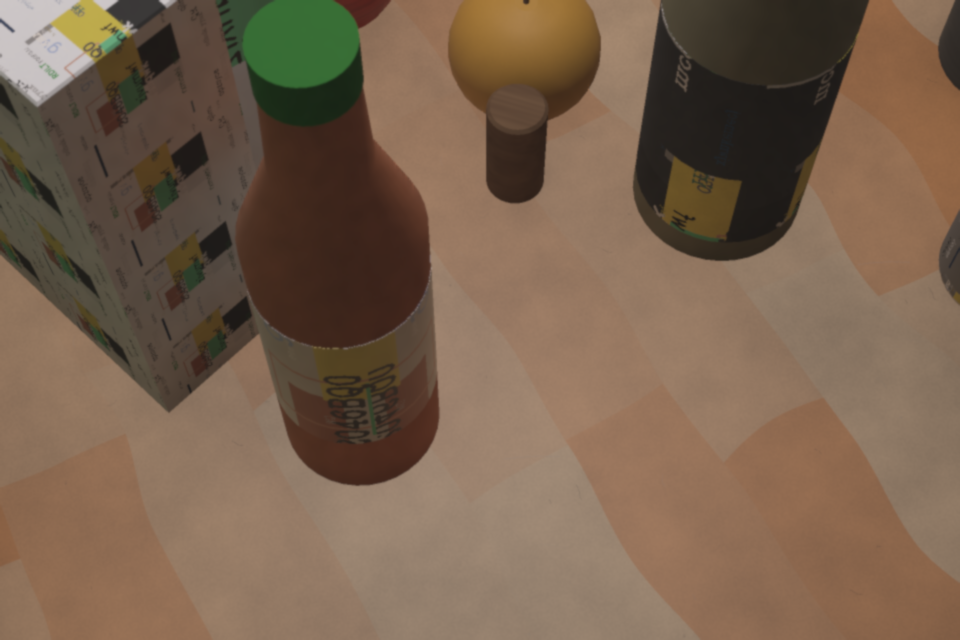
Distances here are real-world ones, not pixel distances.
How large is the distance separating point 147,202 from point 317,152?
10.1 cm

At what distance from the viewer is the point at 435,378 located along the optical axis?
56.2cm

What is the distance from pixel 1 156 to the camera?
1.645 ft

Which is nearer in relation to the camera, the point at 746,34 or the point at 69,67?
the point at 69,67

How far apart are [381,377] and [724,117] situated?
0.154 m

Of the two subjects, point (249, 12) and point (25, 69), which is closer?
point (25, 69)

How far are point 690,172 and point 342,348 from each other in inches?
6.73

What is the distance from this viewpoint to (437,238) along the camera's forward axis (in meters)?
0.639

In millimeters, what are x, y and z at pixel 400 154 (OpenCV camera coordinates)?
(-34, -70, 659)

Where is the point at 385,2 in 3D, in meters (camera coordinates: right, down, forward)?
(-0.040, -0.136, 0.662)

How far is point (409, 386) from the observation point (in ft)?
1.744

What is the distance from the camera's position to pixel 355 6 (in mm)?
649

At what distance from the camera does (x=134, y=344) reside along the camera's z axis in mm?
556

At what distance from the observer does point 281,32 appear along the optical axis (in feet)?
1.309

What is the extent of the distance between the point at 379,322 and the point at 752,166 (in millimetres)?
171

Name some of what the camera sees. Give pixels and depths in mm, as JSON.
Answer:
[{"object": "cylinder", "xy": [516, 142], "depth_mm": 606}]

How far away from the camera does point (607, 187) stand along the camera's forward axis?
651 mm
